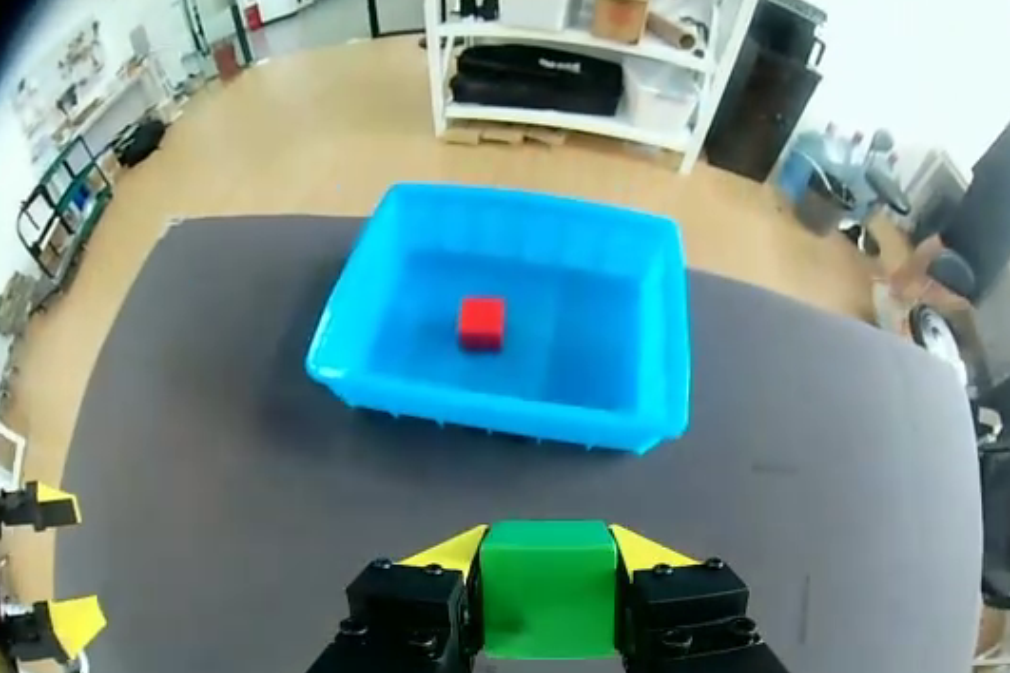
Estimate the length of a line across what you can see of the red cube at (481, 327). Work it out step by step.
True size ≈ 3.6 cm
Opposite edges: (481, 297), (481, 348)
Size in the image = 348 - 297 = 51 px
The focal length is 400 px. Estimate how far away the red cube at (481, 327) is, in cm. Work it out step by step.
Distance = focal length · true size / size in the image = 400 · 3.6 / 51 = 28.2 cm
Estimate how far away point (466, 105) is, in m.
1.371
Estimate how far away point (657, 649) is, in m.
0.064
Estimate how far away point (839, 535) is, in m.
0.271
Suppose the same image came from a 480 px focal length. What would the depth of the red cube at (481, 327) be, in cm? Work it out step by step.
Distance = focal length · true size / size in the image = 480 · 3.6 / 51 = 33.9 cm
